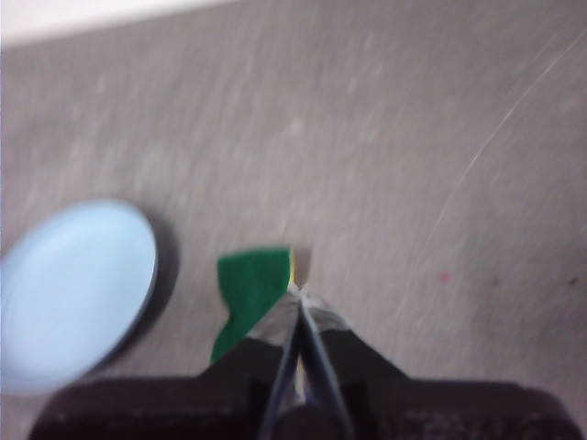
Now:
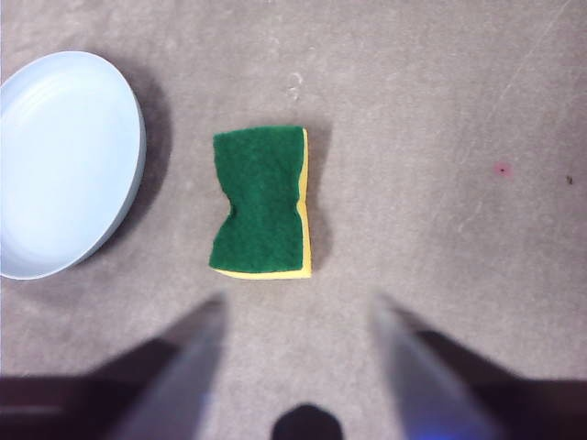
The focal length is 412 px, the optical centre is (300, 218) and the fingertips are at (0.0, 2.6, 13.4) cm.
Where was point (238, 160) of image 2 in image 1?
[235, 279]
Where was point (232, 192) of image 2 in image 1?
[230, 304]
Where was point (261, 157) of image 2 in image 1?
[255, 275]
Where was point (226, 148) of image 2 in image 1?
[226, 271]
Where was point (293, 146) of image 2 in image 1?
[281, 263]
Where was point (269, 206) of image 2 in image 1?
[262, 310]
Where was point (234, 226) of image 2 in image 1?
[232, 328]
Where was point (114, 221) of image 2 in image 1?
[121, 335]
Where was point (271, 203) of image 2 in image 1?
[264, 307]
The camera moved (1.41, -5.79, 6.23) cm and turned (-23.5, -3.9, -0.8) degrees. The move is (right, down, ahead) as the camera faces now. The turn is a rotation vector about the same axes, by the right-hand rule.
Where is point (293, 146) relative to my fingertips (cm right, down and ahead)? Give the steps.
Same point in image 1: (281, 263)
Lens distortion: small
Without the rotation = (281, 263) rotated by (23.5, 3.9, 0.8) degrees = (310, 90)
Parallax in y = 90 - 146 = -56 px
Pixels from centre = 90 - 218 = -128 px
Depth = (focal length × move down - pixels from centre × move ahead) / parallax = (412 × (-5.79) - (-128) × 6.23) / (-56) = (-2385.48 - (-797.44)) / (-56) = -1588.04 / (-56) = 28.4 cm
Right of the camera = (x - centre x) × depth / focal length = (293 - 300) × 28.4 / 412 = -0.5 cm
Down from the camera = (y - centre y) × depth / focal length = (146 - 218) × 28.4 / 412 = -5.0 cm
From the fingertips = (right, down, depth) - fingertips = (-0.5, -5.0, 28.4) - (0.0, 2.6, 13.4) = (-0.5, -7.6, 15.0) cm
Would the fingertips close on that exact spot? no
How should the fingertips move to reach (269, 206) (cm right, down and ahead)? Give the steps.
Same point in image 1: (262, 310)
Lens distortion: small
Without the rotation = (262, 310) rotated by (23.5, 3.9, 0.8) degrees = (291, 138)
Parallax in y = 138 - 206 = -68 px
Pixels from centre = 138 - 218 = -80 px
Depth = (focal length × move down - pixels from centre × move ahead) / parallax = (412 × (-5.79) - (-80) × 6.23) / (-68) = (-2385.48 - (-498.4)) / (-68) = -1887.08 / (-68) = 27.8 cm
Right of the camera = (x - centre x) × depth / focal length = (269 - 300) × 27.8 / 412 = -2.1 cm
Down from the camera = (y - centre y) × depth / focal length = (206 - 218) × 27.8 / 412 = -0.8 cm
From the fingertips = (right, down, depth) - fingertips = (-2.1, -0.8, 27.8) - (0.0, 2.6, 13.4) = (-2.1, -3.4, 14.4) cm
Would the fingertips close on that exact spot? no
